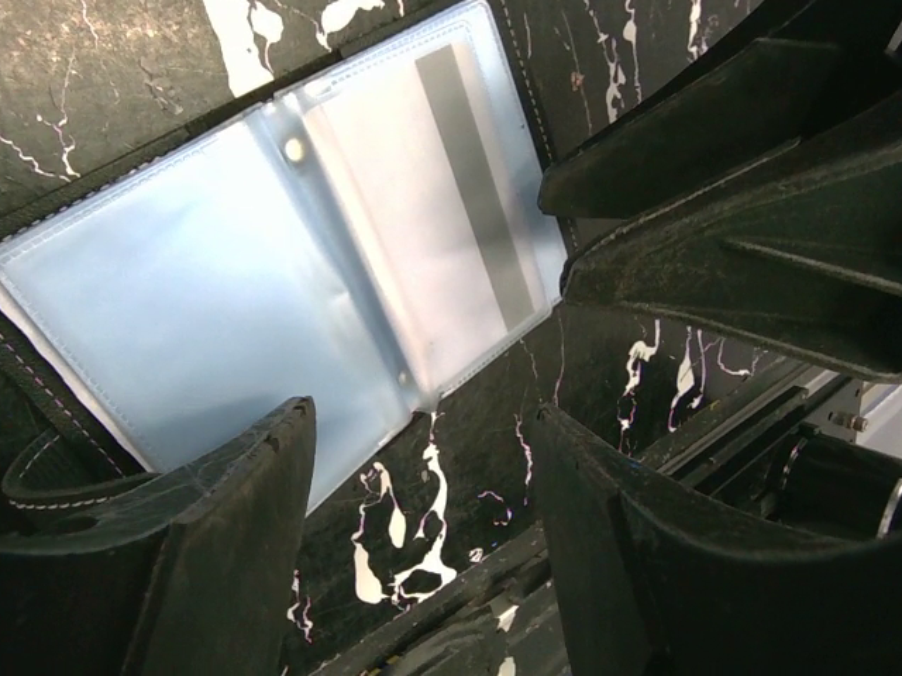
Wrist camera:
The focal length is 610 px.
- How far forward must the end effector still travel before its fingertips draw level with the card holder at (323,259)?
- 3.3 cm
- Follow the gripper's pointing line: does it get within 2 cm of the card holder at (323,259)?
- Nope
